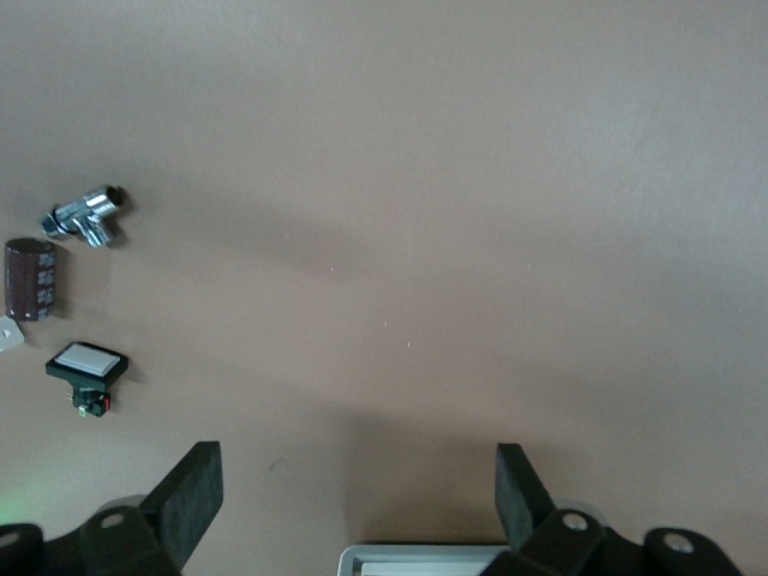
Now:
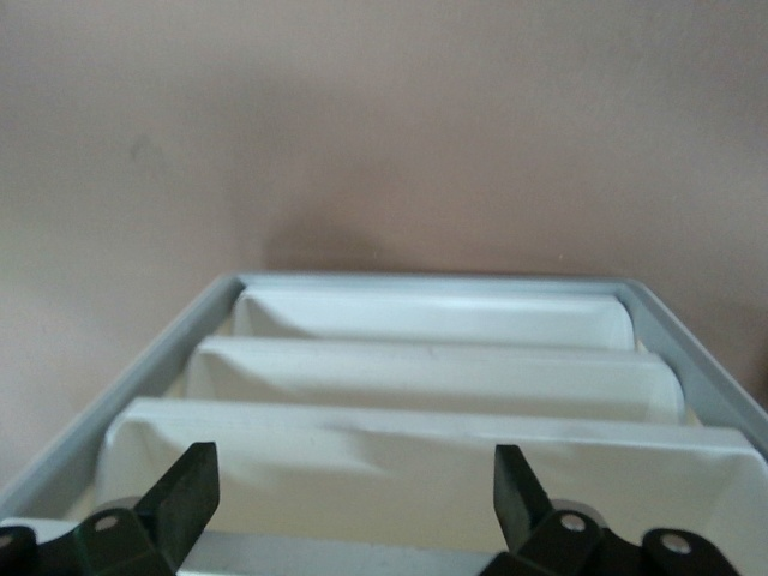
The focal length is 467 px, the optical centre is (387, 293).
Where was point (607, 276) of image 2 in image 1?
hidden
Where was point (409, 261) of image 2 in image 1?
[480, 534]
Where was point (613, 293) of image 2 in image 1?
hidden
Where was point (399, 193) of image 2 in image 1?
[474, 496]
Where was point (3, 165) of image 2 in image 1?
[162, 473]
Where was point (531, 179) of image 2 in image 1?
[568, 488]
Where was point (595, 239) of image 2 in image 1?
[614, 522]
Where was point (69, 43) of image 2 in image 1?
[233, 407]
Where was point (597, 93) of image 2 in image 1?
[612, 444]
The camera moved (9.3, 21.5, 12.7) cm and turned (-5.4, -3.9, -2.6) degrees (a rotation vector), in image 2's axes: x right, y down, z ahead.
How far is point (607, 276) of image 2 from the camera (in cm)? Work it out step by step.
In image 1: hidden, so can't triangulate
Depth ≈ 30.8 cm
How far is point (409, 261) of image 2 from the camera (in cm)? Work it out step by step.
In image 1: (480, 534)
Lens distortion: small
Corrected for the turn = (480, 534) rotated by (5.4, 3.9, 2.6) degrees = (499, 488)
Parallax in y = 488 - 261 = 227 px
Pixels from centre = 488 - 293 = 195 px
Depth = (focal length × move down - pixels from centre × move ahead) / parallax = (467 × 21.5 - 195 × 12.7) / 227 = (10040.5 - 2476.5) / 227 = 7564 / 227 = 33.3 cm
